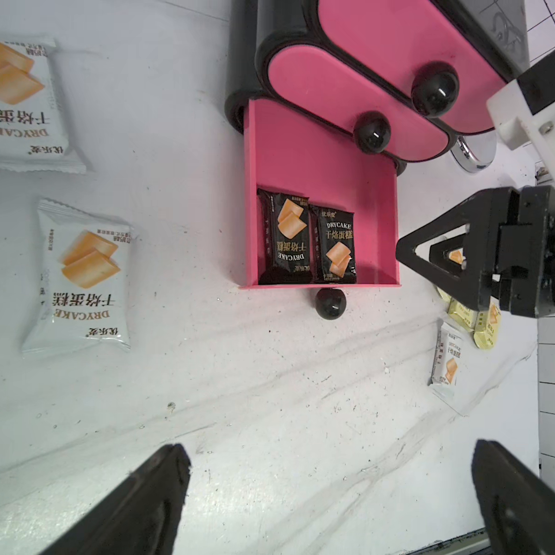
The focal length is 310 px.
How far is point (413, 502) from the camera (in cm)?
38.5
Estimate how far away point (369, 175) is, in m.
0.34
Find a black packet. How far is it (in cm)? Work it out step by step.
Location: (289, 268)
Edge pixels: (284, 193), (285, 283)
Size in the image = √((285 - 284)² + (283 - 193)²) = 90 px
Real size ≈ 7.5 cm
Distance = focal length · real size / size in the image = 310 · 7.5 / 90 = 25.8 cm
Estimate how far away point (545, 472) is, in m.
0.65
